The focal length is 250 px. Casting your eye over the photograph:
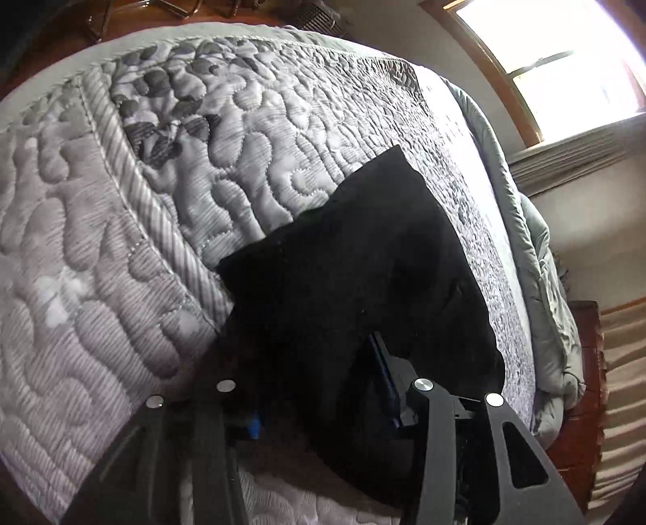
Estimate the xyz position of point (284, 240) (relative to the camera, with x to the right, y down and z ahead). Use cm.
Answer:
(-1.7, -1.5, 11.1)

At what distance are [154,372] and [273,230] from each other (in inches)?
3.39

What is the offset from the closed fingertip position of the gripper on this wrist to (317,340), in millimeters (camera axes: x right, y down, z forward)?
(-2, -6, -25)

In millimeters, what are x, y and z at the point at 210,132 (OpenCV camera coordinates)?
(-58, -73, 103)

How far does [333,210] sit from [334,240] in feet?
0.055

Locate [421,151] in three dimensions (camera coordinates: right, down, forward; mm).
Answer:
(149, -185, 319)

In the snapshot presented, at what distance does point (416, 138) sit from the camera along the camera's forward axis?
1.039 feet

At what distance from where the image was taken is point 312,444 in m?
0.106

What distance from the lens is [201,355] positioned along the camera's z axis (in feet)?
0.290

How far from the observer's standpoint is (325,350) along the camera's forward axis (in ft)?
0.345

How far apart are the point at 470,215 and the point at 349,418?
43.6cm

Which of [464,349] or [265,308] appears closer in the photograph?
[265,308]

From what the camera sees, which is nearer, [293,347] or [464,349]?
[293,347]

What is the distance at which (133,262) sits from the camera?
7.6 cm

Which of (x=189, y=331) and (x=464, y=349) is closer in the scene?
(x=189, y=331)

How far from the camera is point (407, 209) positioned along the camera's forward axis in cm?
13.4

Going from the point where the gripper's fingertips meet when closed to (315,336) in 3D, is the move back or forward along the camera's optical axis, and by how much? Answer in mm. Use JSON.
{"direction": "back", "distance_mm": 25}

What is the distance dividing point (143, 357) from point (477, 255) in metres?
0.447

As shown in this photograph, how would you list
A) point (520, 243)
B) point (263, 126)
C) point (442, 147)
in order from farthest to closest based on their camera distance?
point (520, 243) → point (442, 147) → point (263, 126)

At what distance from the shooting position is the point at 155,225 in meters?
0.085

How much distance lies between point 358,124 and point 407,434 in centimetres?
24.2

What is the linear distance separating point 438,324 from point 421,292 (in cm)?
3.0

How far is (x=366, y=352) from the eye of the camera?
111mm

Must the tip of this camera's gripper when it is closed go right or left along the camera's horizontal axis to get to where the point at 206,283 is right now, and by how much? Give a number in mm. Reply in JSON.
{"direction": "left", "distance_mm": 49}

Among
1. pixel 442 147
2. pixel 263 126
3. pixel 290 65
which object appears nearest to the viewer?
pixel 263 126

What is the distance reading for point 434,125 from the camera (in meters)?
0.461

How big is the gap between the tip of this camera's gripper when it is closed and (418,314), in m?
0.058
